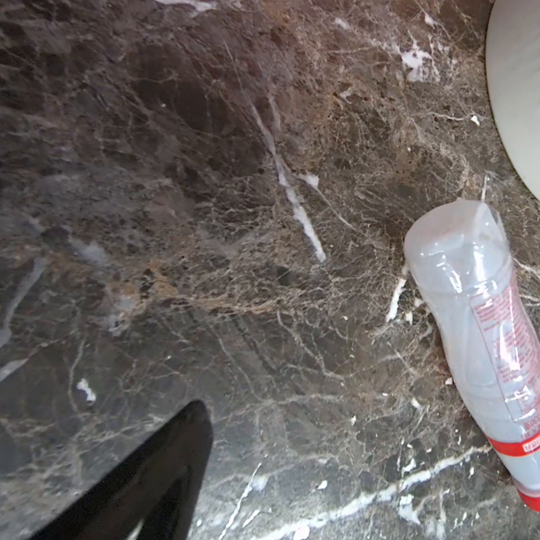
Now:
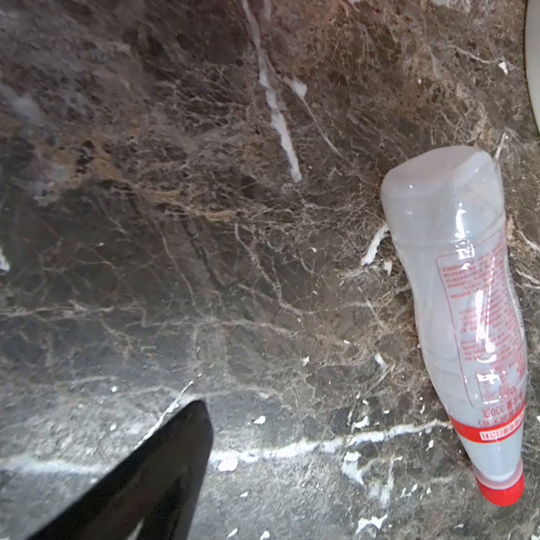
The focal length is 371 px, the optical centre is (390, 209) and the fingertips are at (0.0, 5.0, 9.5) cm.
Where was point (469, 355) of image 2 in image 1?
[506, 377]
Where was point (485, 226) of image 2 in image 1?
[500, 263]
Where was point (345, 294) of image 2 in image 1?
[377, 351]
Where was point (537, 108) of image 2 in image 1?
[509, 148]
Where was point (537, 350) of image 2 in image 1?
out of view
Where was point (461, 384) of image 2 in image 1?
[502, 405]
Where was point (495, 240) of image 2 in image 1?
[509, 273]
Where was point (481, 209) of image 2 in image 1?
[496, 250]
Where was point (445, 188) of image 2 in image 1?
[467, 240]
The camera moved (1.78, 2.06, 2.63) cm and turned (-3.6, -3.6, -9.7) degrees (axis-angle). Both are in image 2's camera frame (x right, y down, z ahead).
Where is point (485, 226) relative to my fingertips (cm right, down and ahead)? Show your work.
In image 1: (500, 263)
Lens distortion: small, but non-square pixels can throw off triangulation
Depth ≈ 16.0 cm
Right of the camera = (x - centre x) × depth / focal length = (485 - 390) × 16.0 / 371 = 4.1 cm
Down from the camera = (y - centre y) × depth / focal length = (226 - 209) × 16.0 / 371 = 0.7 cm
From the fingertips = (right, down, depth) - fingertips = (4.1, 0.7, 16.0) - (0.0, 5.0, 9.5) = (4.1, -4.3, 6.5) cm
Between the fingers? no
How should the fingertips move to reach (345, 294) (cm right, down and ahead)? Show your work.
In image 1: (377, 351)
Lens distortion: small
With the camera's turn undone = (377, 351) rotated by (3.6, 3.6, 9.7) degrees = (379, 323)
Shift in x = 379 - 345 = 34 px
Pixels from centre = 379 - 390 = -11 px
Depth = (focal length × move right - pixels from centre × move ahead) / shift = (371 × 1.78 - (-11) × 2.63) / 34 = (660.38 - (-28.93)) / 34 = 689.31 / 34 = 20.3 cm
Right of the camera ≈ -2.5 cm
Down from the camera ≈ 4.4 cm
From the fingertips = (right, down, depth) - fingertips = (-2.5, 4.4, 20.3) - (0.0, 5.0, 9.5) = (-2.5, -0.6, 10.8) cm
Between the fingers? no
